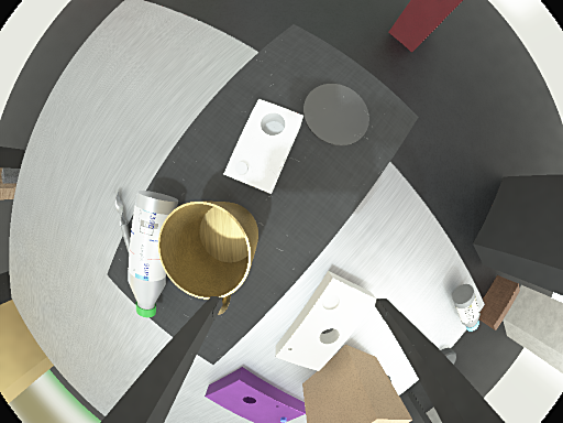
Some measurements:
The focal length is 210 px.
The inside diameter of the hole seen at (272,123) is 2.5cm.
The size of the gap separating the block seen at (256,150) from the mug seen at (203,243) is 2.4cm.
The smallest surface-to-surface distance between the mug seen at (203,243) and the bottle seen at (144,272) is 2.5cm.
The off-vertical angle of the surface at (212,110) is 90°.
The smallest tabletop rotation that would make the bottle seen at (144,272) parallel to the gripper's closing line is 75°.
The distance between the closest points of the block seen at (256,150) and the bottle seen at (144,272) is 6.8cm.
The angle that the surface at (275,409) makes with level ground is 0°.
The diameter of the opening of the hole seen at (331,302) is 2.2cm.
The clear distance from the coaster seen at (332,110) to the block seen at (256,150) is 0.9cm.
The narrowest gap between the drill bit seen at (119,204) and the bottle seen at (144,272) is 1.7cm.
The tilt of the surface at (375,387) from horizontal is 90°.
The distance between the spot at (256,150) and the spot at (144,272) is 18.7cm.
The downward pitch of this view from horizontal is 86°.
